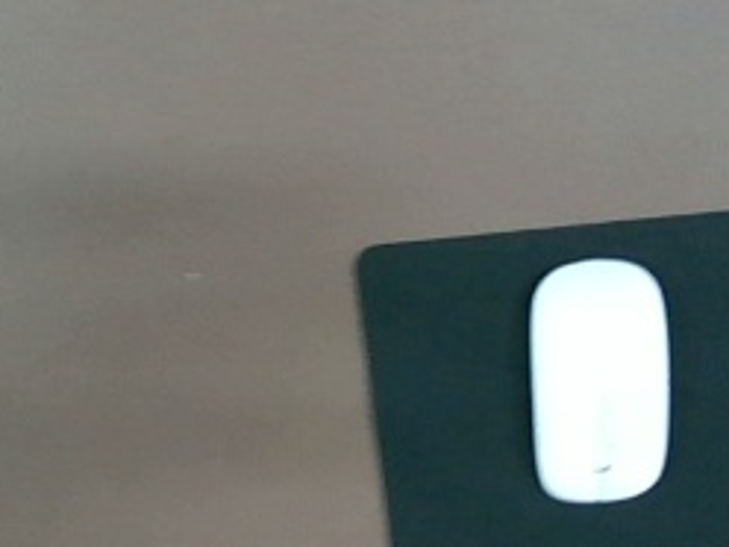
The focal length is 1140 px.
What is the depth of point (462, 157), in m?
0.488
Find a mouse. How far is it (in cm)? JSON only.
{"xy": [595, 319], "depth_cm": 50.0}
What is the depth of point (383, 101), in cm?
48.1
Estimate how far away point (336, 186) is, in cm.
49.3
